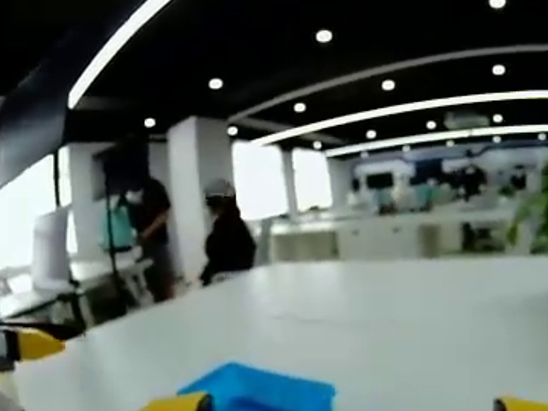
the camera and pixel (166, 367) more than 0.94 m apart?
No.
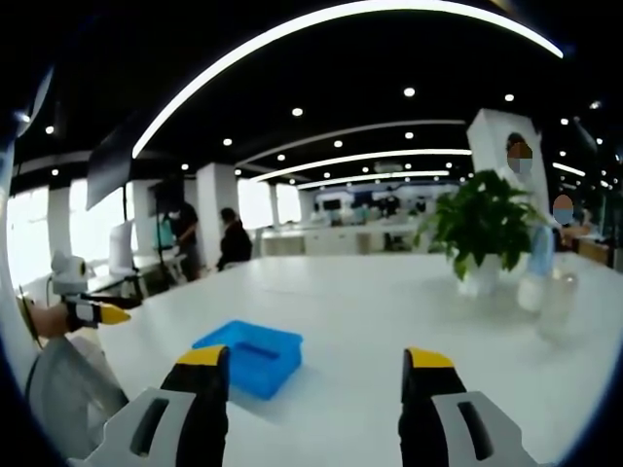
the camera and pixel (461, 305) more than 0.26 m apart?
Yes.
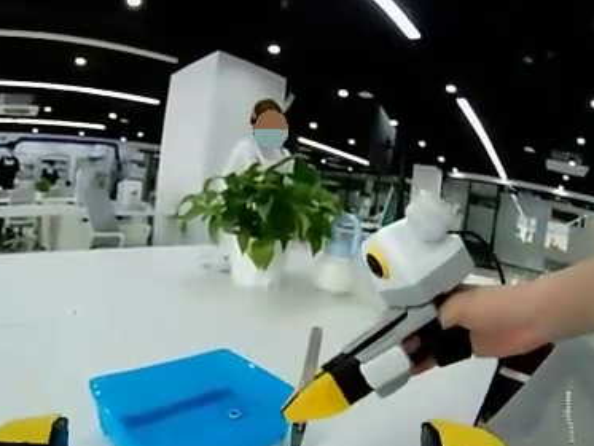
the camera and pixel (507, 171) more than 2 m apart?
Yes.
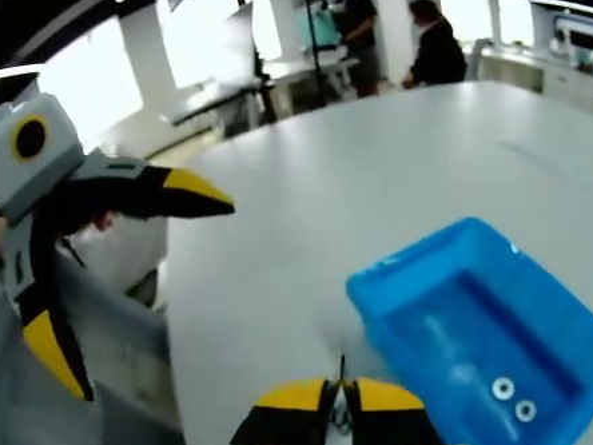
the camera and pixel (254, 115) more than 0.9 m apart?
Yes.
